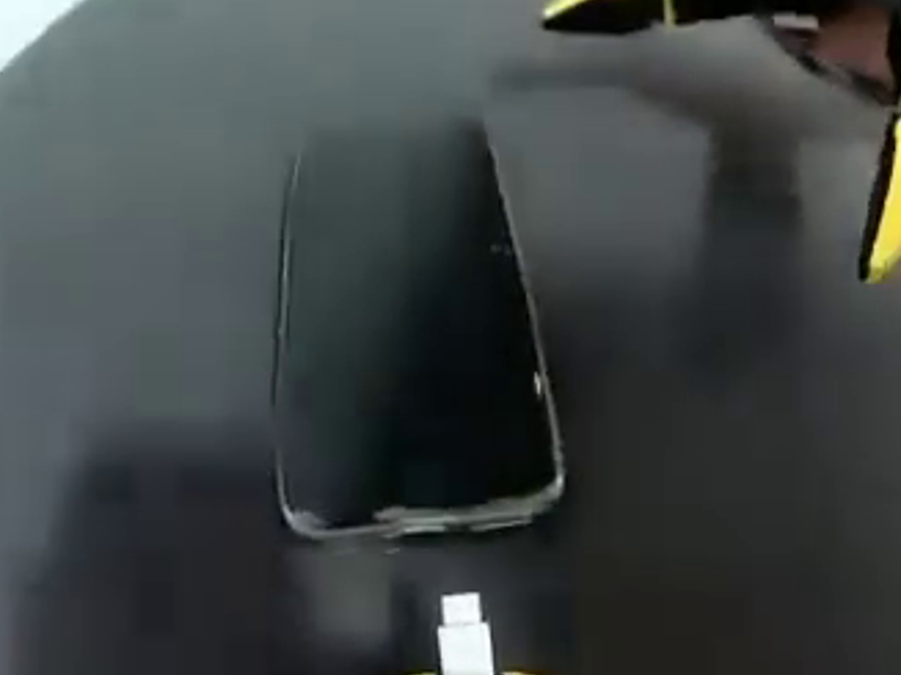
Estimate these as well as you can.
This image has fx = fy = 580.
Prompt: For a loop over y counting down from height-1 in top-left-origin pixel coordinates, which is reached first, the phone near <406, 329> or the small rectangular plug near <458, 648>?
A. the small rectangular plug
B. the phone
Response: A

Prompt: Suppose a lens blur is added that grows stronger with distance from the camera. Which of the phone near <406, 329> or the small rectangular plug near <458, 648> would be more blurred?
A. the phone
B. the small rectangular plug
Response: A

